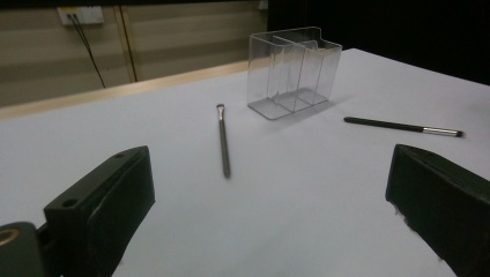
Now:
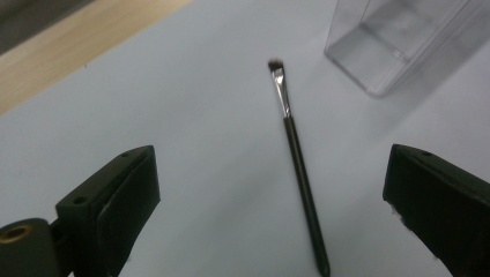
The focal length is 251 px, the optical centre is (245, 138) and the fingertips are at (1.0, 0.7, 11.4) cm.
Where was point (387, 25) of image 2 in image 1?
[282, 99]
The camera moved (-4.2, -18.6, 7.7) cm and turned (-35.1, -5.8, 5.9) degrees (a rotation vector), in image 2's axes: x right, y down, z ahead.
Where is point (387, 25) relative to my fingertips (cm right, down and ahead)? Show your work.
Same point in image 1: (282, 99)
Lens distortion: small
Corrected for the turn = (282, 99) rotated by (35.1, 5.8, -5.9) degrees = (313, -116)
Shift in y = -116 - 25 = -141 px
Pixels from centre = -116 - 138 = -254 px
Depth = (focal length · move down - pixels from centre · move ahead) / shift = (251 · (-18.6) - (-254) · 7.7) / (-141) = (-4668.6 - (-1955.8)) / (-141) = -2712.8 / (-141) = 19.2 cm
Right of the camera = (x - centre x) · depth / focal length = (387 - 245) · 19.2 / 251 = 10.9 cm
Down from the camera = (y - centre y) · depth / focal length = (25 - 138) · 19.2 / 251 = -8.6 cm
Offset = (right, down, depth) - fingertips = (10.9, -8.6, 19.2) - (1.0, 0.7, 11.4) = (9.9, -9.3, 7.8) cm
Between the fingers? no
